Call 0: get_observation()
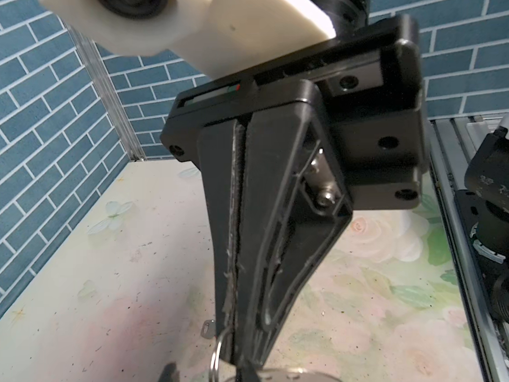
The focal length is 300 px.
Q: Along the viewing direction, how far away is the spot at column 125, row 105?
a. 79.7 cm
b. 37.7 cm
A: a
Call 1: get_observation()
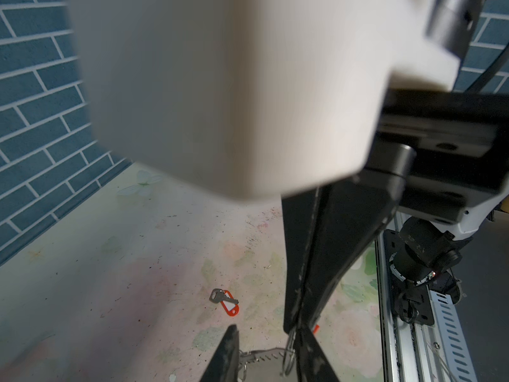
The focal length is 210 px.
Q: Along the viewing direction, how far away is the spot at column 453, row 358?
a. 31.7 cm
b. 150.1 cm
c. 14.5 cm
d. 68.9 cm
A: a
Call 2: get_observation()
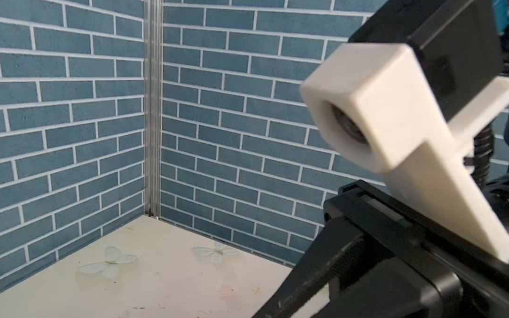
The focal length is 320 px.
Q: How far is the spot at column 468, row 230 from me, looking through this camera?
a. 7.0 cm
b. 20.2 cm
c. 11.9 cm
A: c
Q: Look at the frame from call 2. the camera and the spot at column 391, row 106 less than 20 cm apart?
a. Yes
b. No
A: a
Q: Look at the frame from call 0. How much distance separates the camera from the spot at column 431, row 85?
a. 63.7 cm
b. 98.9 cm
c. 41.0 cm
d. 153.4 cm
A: a
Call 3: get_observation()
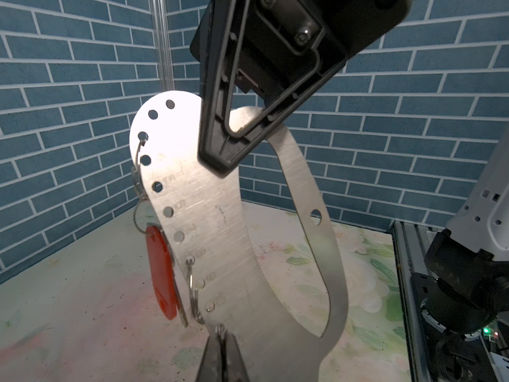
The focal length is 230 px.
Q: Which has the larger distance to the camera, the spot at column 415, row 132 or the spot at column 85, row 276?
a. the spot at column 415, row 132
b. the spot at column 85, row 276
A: a
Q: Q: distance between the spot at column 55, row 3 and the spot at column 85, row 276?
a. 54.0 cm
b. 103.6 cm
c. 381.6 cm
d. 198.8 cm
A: a
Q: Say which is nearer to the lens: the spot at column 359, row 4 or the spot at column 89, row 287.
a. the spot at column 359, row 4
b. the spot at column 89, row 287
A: a
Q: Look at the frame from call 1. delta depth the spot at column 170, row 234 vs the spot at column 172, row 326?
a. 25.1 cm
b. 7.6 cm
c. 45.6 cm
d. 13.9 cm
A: d
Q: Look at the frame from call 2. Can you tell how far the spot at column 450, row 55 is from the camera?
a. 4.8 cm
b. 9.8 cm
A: b
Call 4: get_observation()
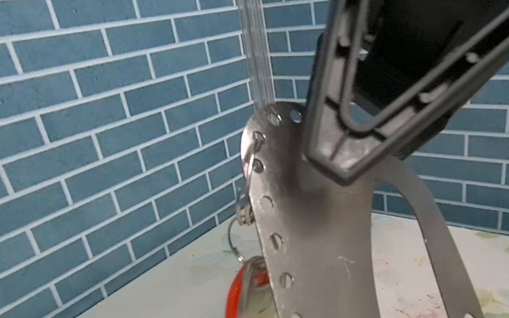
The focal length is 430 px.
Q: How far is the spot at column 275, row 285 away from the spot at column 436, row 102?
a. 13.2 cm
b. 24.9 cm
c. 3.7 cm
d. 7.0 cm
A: d
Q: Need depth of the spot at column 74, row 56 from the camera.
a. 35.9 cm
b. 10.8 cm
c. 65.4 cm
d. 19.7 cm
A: c
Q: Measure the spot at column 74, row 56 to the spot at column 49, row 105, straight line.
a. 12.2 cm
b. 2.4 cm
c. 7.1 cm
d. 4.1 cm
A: c
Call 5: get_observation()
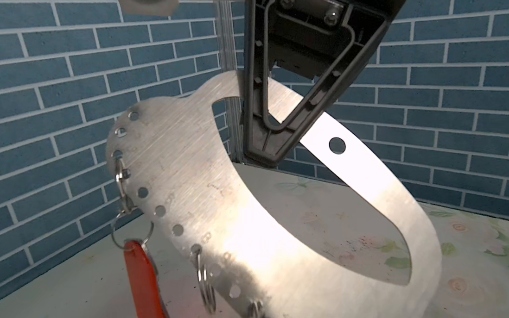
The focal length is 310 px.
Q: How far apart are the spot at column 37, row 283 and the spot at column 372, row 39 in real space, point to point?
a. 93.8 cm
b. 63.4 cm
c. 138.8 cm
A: b
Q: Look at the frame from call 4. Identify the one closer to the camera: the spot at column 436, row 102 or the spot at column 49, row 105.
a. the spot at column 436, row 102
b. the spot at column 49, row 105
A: a
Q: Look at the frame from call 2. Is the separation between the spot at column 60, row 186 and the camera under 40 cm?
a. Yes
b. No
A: b
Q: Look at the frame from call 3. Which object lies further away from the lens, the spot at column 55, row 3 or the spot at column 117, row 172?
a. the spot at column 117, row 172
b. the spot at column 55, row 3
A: a
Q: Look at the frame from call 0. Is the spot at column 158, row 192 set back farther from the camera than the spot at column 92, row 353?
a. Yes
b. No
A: a
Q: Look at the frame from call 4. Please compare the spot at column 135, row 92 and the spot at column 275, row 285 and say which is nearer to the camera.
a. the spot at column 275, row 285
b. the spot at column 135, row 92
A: a
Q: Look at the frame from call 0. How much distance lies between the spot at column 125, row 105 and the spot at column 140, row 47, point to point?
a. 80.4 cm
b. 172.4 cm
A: a
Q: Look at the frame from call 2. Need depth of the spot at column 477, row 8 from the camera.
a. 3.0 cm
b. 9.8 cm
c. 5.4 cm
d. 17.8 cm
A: b
